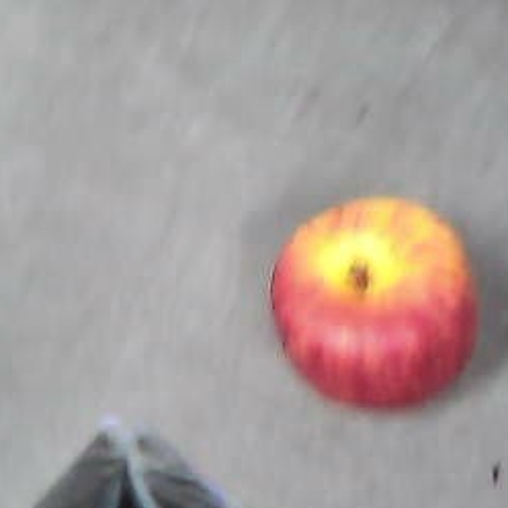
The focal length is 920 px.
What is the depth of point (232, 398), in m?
0.369
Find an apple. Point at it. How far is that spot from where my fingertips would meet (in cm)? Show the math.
Where the fingertips would meet: at (126, 451), depth ≈ 13.4 cm
Apple: at (371, 287), depth ≈ 30.9 cm
Forward = object depth - fingertip depth = 30.9 - 13.4 = 17.5 cm
Right of the fingertips ≈ 8.2 cm
Down from the fingertips ≈ -2.1 cm
Total distance = sqrt(forward^2 + right^2 + down^2) = sqrt(17.5^2 + 8.2^2 + (-2.1)^2) = 19.4 cm
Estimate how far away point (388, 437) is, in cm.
34.7
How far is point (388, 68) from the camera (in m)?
0.419
